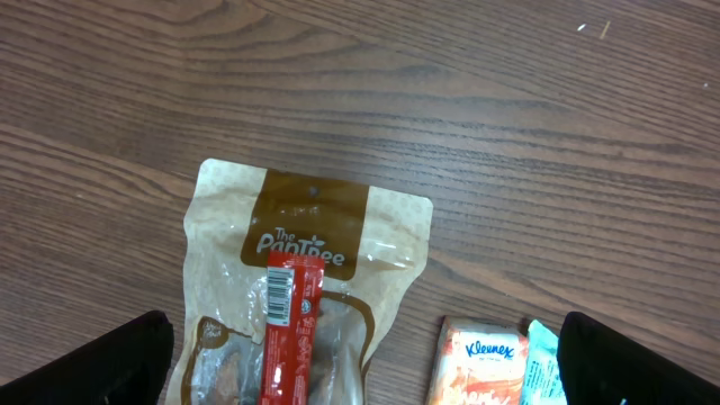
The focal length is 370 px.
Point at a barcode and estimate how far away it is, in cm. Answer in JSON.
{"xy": [281, 276], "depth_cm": 21.2}
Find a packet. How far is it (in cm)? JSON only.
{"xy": [478, 372], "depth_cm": 22.3}
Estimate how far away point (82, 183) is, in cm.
24.0
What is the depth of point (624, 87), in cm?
24.9
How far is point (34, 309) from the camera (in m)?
0.24
